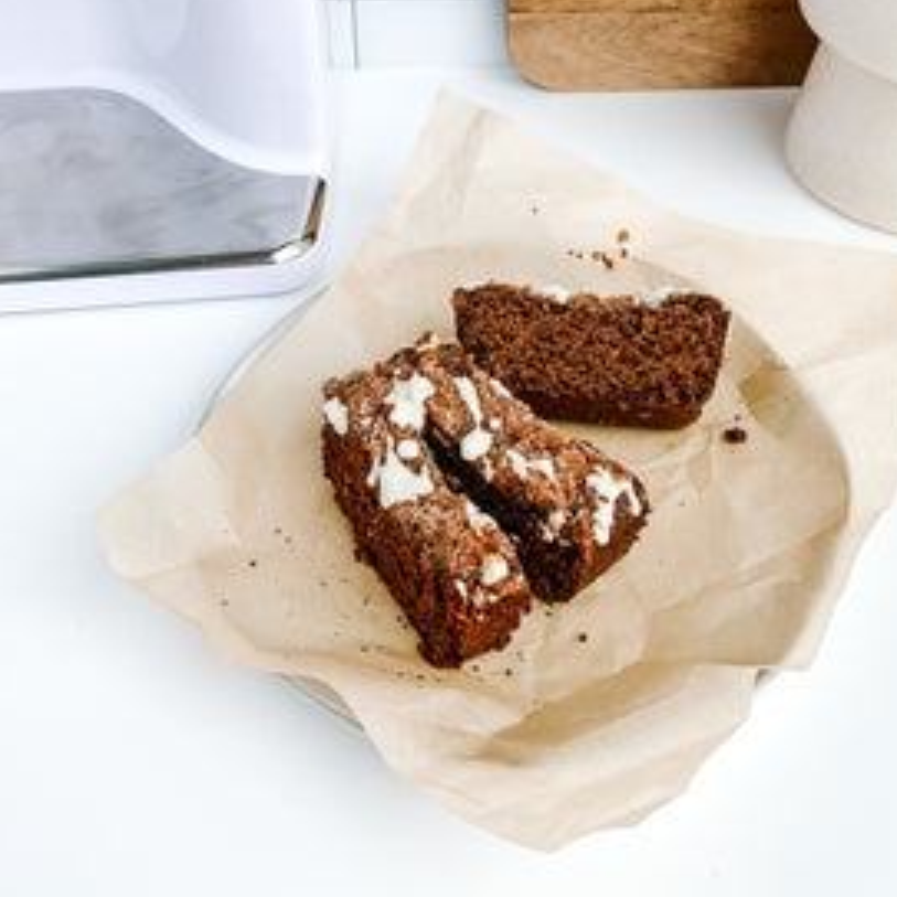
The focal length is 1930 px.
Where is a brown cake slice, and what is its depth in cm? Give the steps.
Location: (418, 518)
Endpoints: (345, 378), (488, 650)
Span in the image = sqrt((488 - 345)**2 + (650 - 378)**2) = 307 px
Actual span ~ 10.2 cm
Depth = focal length * actual span / span in the image = 1930 * 10.2 / 307 = 64.1 cm
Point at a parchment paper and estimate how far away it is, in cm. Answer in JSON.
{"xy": [660, 600], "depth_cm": 64.8}
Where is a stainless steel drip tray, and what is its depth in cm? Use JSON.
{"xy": [81, 193], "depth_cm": 79.6}
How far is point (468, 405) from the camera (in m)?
0.680
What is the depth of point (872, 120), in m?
0.782
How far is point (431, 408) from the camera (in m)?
0.675
